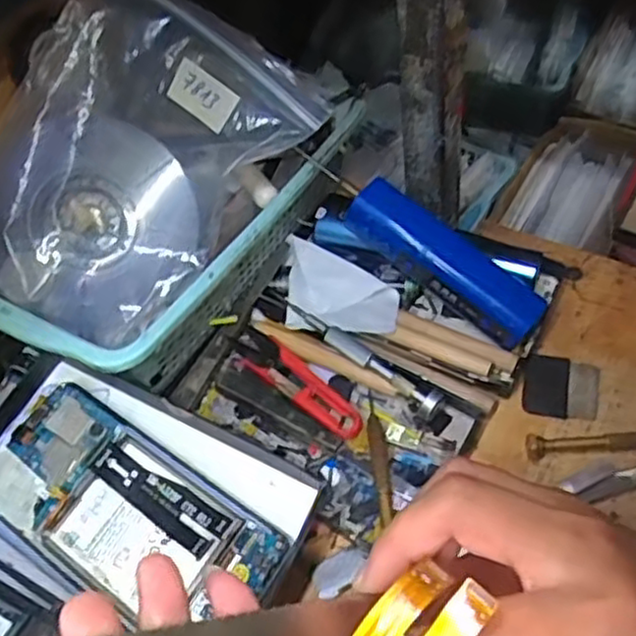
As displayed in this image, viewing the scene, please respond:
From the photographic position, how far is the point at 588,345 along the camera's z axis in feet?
1.403

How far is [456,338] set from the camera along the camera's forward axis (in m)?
0.428

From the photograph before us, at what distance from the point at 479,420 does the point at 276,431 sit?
11.7 centimetres

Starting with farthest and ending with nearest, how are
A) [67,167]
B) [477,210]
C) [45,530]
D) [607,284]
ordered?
[477,210] → [607,284] → [67,167] → [45,530]

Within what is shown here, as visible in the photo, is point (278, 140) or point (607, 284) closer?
point (278, 140)

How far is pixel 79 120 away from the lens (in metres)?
0.391

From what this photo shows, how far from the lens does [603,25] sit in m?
0.687

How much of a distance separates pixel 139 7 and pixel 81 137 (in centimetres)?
7.9

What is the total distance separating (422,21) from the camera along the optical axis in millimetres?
364

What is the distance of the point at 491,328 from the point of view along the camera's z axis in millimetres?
415

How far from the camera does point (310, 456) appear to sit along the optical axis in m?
0.408

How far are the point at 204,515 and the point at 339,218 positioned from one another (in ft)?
0.724

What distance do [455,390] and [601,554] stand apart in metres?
0.172

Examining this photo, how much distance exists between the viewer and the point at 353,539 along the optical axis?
38.0 centimetres

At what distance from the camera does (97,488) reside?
0.357 metres

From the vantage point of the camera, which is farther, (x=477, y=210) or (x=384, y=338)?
(x=477, y=210)

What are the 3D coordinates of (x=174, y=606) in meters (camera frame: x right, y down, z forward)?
(-0.042, 0.085, 0.219)

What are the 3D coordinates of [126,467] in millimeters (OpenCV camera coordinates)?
(-94, 73, 359)

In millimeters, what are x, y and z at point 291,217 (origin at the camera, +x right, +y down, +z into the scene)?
(-19, -71, 492)

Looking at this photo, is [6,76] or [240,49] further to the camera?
[6,76]

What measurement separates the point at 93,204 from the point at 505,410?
0.267 m

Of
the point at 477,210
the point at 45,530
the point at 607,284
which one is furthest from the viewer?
the point at 477,210

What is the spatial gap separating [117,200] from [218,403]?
0.442ft
